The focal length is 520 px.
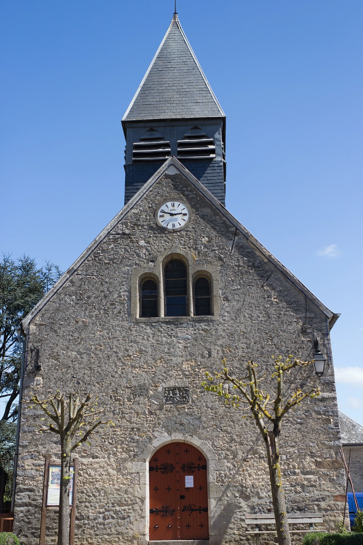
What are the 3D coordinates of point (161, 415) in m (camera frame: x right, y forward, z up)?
(-0.39, 9.98, -2.74)

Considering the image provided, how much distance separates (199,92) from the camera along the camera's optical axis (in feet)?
51.7

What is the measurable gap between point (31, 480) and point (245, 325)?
5030mm

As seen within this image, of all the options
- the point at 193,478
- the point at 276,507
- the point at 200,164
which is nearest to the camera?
the point at 276,507

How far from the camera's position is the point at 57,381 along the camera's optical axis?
10.3m

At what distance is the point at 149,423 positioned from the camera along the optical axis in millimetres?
9938

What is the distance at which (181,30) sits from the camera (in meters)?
18.1

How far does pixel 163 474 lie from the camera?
9.86 meters

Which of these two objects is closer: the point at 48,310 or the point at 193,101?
the point at 48,310

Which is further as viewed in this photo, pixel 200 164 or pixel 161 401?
pixel 200 164

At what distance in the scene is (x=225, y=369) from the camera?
26.9 ft

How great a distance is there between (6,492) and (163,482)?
10.7m

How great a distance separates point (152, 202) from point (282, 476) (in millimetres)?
6259

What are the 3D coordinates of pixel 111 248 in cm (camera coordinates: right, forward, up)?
(-151, 1123, 51)

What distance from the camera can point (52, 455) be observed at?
983cm

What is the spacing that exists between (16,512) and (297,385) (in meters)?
5.71

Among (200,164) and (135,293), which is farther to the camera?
(200,164)

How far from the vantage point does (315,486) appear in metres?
9.40

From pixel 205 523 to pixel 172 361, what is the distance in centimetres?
301

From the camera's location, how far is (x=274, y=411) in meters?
8.29

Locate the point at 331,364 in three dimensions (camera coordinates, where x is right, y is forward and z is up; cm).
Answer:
(292, 1009, -179)

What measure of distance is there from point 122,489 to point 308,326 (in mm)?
4716

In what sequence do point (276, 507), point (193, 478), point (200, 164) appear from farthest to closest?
point (200, 164)
point (193, 478)
point (276, 507)
